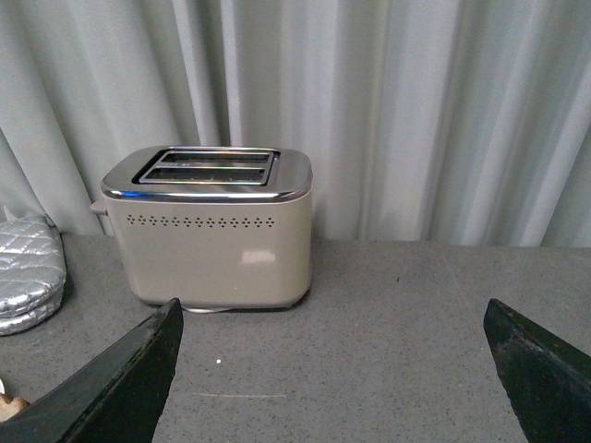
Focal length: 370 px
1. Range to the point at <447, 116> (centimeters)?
Approximately 55.9 centimeters.
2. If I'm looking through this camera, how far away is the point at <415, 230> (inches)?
Somewhere near 25.5 inches.
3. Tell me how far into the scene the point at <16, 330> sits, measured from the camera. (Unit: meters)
Estimated at 0.463 meters.
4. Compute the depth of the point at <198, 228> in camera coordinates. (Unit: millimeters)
Looks like 420 millimeters.
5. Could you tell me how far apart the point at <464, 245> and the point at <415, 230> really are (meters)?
Roughly 0.101 meters in a straight line.
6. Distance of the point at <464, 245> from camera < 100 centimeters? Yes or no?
Yes.
